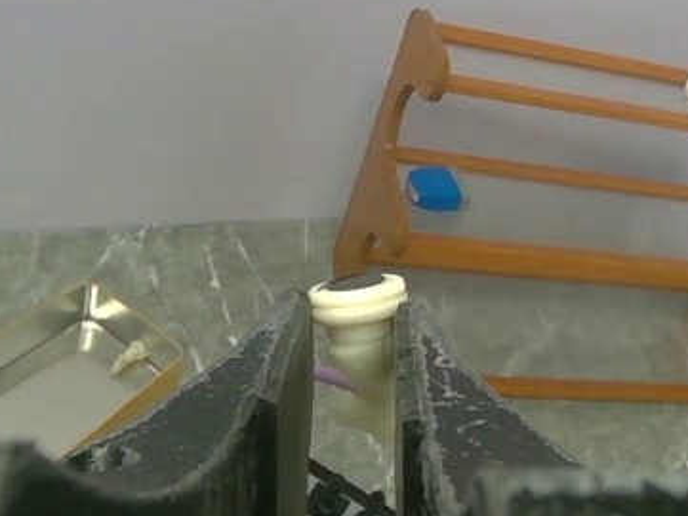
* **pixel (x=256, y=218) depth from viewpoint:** 36.0 in
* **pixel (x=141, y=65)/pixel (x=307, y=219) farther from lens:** pixel (x=307, y=219)
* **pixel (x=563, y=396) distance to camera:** 31.9 in
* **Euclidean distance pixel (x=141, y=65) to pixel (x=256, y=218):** 9.1 in
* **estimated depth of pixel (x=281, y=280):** 33.5 in
